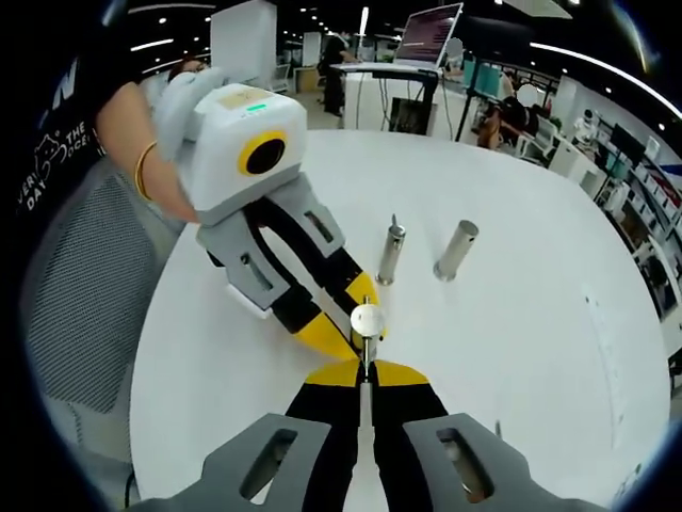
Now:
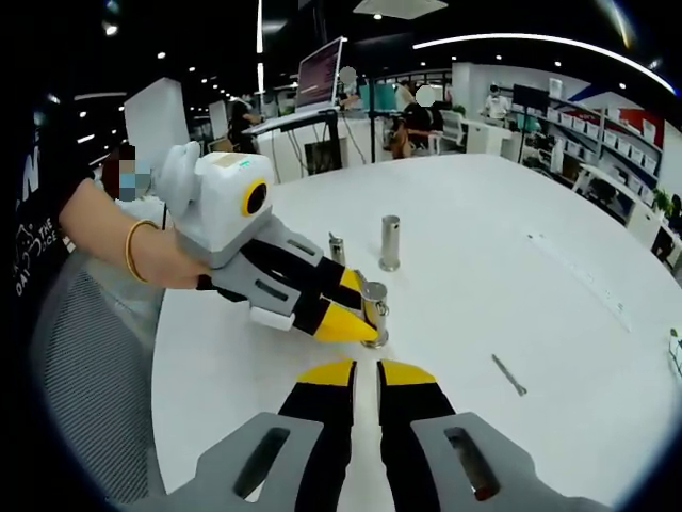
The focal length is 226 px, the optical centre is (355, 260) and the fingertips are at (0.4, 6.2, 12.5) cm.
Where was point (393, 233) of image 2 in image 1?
[465, 244]
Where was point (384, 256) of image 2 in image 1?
[442, 261]
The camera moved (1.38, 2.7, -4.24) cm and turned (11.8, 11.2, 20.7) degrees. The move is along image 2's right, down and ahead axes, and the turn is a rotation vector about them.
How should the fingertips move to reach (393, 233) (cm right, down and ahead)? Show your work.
In image 1: (465, 244)
Lens distortion: too large to triangulate
Depth ≈ 23.8 cm
Right of the camera = (x - centre x) × depth / focal length = (393 - 355) × 23.8 / 226 = 4.0 cm
Down from the camera = (y - centre y) × depth / focal length = (233 - 260) × 23.8 / 226 = -2.8 cm
From the fingertips = (right, down, depth) - fingertips = (4.0, -2.8, 23.8) - (0.4, 6.2, 12.5) = (3.6, -9.0, 11.3) cm
Is that point where the fingertips would close? no
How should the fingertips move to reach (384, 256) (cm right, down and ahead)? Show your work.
In image 1: (442, 261)
Lens distortion: small
Corrected for the turn = (442, 261) rotated by (-11.8, -11.2, -20.7) degrees = (399, 284)
Shift in y = 284 - 256 = 28 px
Pixels from centre = 284 - 260 = 24 px
Depth = (focal length × move down - pixels from centre × move ahead) / shift = (226 × 2.7 - 24 × (-4.24)) / 28 = (610.2 - (-101.76)) / 28 = 711.96 / 28 = 25.4 cm
Right of the camera = (x - centre x) × depth / focal length = (384 - 355) × 25.4 / 226 = 3.3 cm
Down from the camera = (y - centre y) × depth / focal length = (256 - 260) × 25.4 / 226 = -0.4 cm
From the fingertips = (right, down, depth) - fingertips = (3.3, -0.4, 25.4) - (0.4, 6.2, 12.5) = (2.9, -6.6, 12.9) cm
Is that point where the fingertips would close? no
